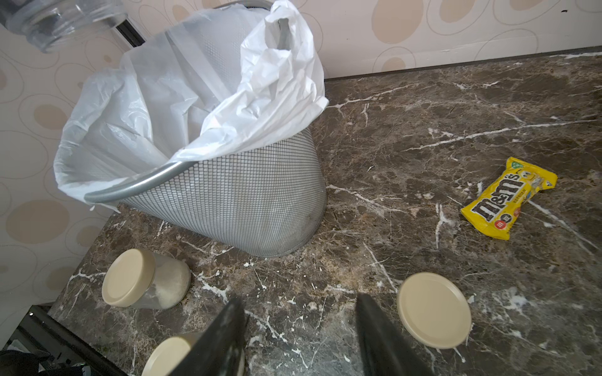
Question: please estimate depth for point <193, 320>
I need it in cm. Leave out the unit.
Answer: 38.4

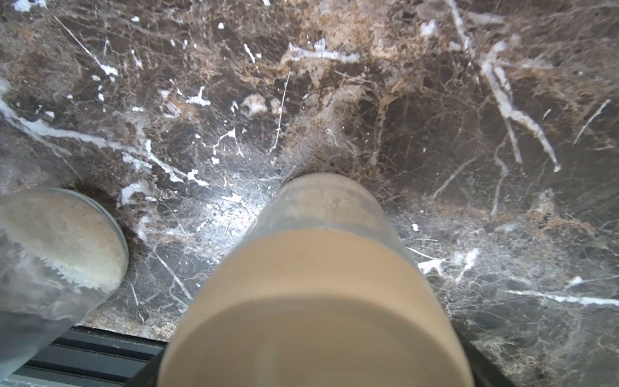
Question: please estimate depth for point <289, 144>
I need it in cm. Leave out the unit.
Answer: 15.2

